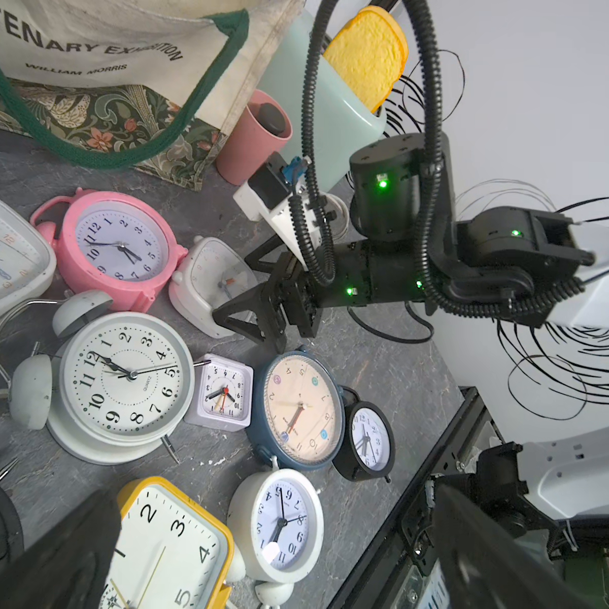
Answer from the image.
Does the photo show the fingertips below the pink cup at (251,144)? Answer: Yes.
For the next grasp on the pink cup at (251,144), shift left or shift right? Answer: To grasp the pink cup at (251,144), the jaws have to slide left.
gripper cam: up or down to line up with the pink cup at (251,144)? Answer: For pointing at the pink cup at (251,144), the required shift in the wrist image is up.
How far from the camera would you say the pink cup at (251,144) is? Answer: From the viewpoint of this photo, the pink cup at (251,144) is 44.8 cm away.
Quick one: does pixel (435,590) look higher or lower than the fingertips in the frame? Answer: Pixel (435,590) is lower in the frame.
